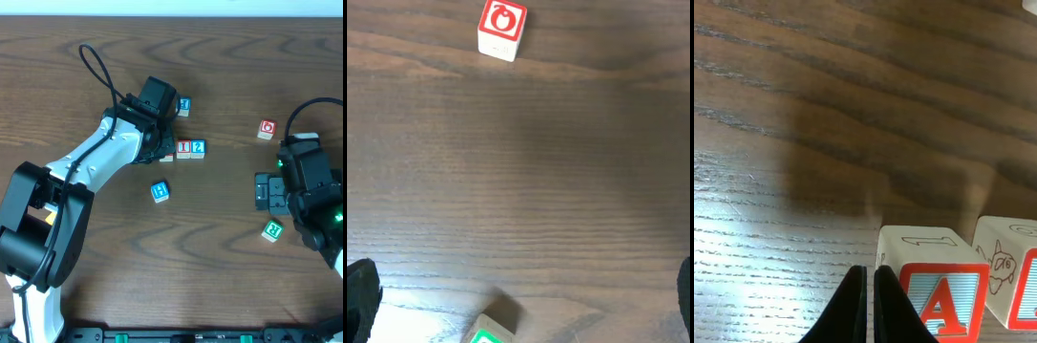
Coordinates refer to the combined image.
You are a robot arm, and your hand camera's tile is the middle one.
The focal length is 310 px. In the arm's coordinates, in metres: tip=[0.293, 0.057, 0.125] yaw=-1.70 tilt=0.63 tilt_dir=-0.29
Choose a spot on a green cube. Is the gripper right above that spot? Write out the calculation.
Green cube: at (489, 328)
Where the gripper would land: (503, 252)
Gap right in the image ~ -0.009 m
Gap up in the image ~ -0.047 m
Image right, in the arm's axes = (cos(yaw), sin(yaw)) = (cos(-1.70), sin(-1.70)) = (-0.129, -0.992)
Image up, in the arm's axes = (-sin(yaw), cos(yaw)) = (0.992, -0.129)
Move = gap right * image right + gap up * image up = -0.009 * (-0.129, -0.992) + (-0.047) * (0.992, -0.129) = (-0.045, 0.015) m
New position = tip + move = (0.293, 0.057) + (-0.045, 0.015) = (0.248, 0.072) m
Distance to move = sqrt((-0.045)**2 + 0.015**2) = 0.047 m
Lined up (within 0.02 m)? 0.047 >= 0.02, so no
